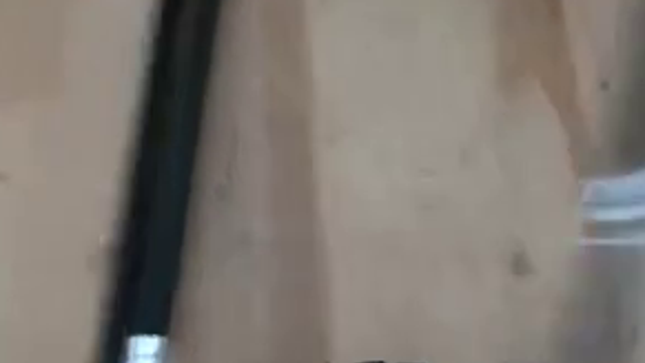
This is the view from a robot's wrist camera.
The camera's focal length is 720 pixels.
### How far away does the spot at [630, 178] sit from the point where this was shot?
13.0 centimeters

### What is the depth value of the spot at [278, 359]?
11.4 centimeters

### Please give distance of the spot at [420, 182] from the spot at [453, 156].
0.8 centimeters

